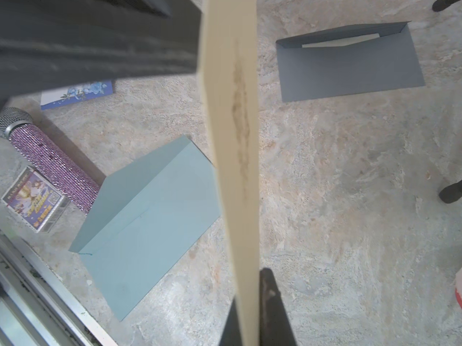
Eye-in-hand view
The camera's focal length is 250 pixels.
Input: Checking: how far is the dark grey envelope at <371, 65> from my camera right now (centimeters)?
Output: About 40.4 cm
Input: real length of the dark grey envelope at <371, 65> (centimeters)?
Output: About 22.6 cm
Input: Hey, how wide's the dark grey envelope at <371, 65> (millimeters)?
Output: About 108 mm
